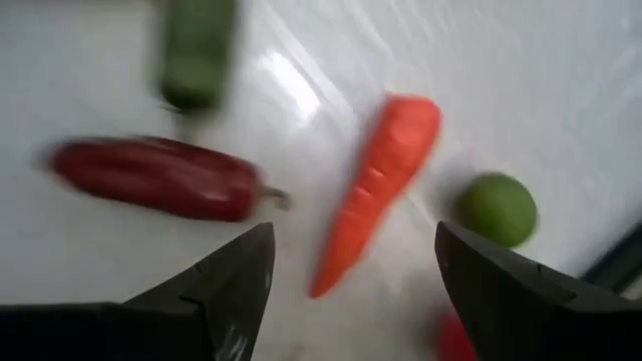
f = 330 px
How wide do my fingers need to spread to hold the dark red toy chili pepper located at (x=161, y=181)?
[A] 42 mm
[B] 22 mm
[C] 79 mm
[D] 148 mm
[A]

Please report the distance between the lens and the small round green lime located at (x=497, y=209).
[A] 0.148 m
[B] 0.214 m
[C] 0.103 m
[B]

